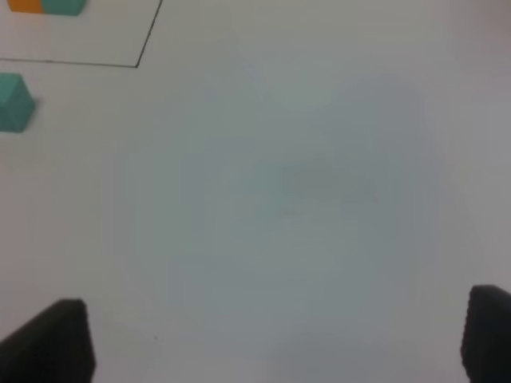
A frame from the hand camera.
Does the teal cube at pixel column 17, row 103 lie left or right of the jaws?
left
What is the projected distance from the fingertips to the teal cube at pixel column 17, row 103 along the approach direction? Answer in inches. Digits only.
14.4
